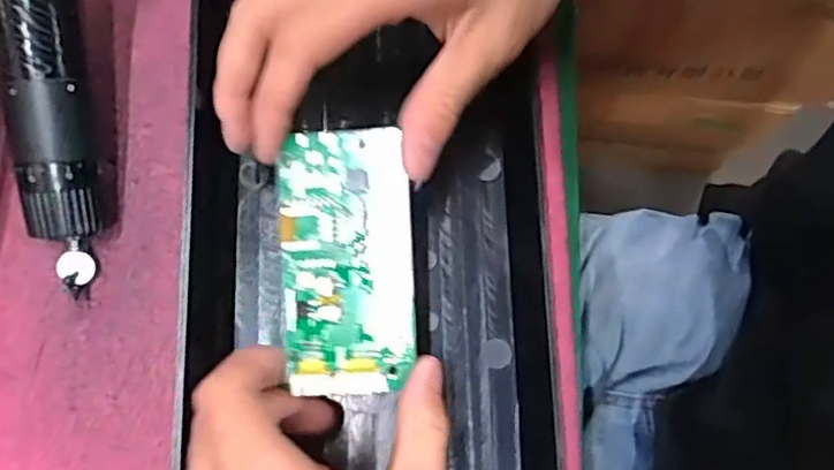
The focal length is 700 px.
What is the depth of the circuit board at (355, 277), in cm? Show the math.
Opposite edges: (342, 130), (352, 394)
Actual size ~ 9.7 cm
Size in the image = sqrt((352 - 342)**2 + (394 - 130)**2) = 264 px
Distance = focal length * actual size / size in the image = 700 * 9.7 / 264 = 25.7 cm
